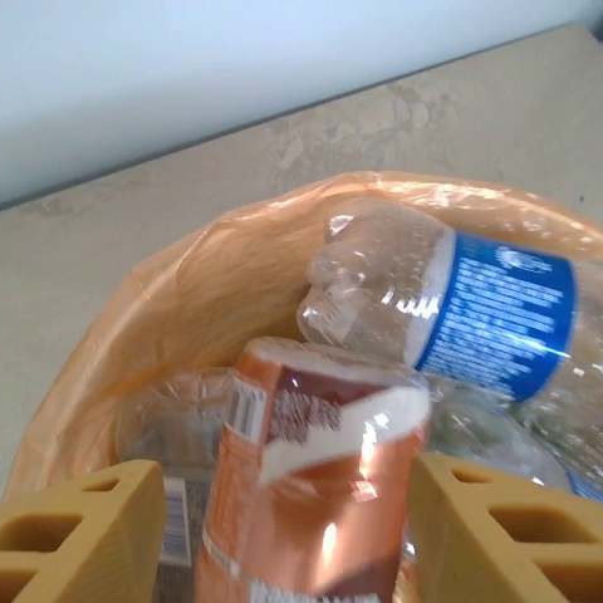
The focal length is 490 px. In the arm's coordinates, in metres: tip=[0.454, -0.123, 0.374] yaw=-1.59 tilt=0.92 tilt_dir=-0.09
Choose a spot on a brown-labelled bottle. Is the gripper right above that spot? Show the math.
Brown-labelled bottle: pixel (314, 503)
Where the gripper would land: (270, 490)
Error right in the picture ≈ 0.011 m
Error up in the picture ≈ -0.003 m
Picture right, in the arm's axes = (cos(yaw), sin(yaw)) = (cos(-1.59), sin(-1.59)) = (-0.019, -1.000)
Picture up, in the arm's axes = (-sin(yaw), cos(yaw)) = (1.000, -0.019)
Move = error right × picture right + error up × picture up = 0.011 × (-0.019, -1.000) + (-0.003) × (1.000, -0.019) = (-0.003, -0.011) m
Target = tip + move = (0.454, -0.123) + (-0.003, -0.011) = (0.451, -0.134) m
Length of the move = √((-0.003)² + (-0.011)²) = 0.011 m
Lined up (within 0.02 m)? 0.011 < 0.02, so yes
